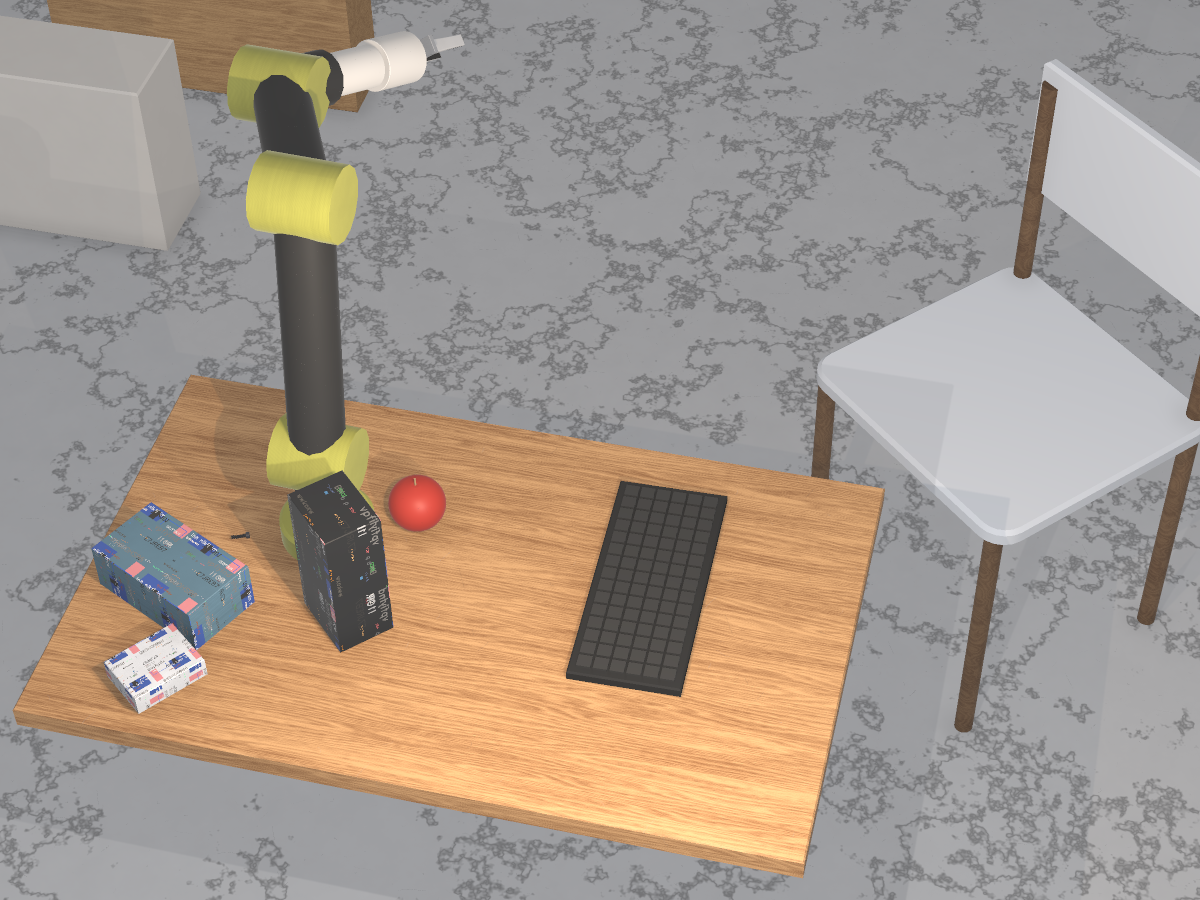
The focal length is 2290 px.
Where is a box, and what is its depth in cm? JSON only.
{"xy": [155, 668], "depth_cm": 253.7}
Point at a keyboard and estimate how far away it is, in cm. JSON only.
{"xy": [648, 589], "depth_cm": 262.2}
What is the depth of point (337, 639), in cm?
257.0
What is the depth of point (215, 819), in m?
3.42
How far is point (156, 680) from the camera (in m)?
2.52
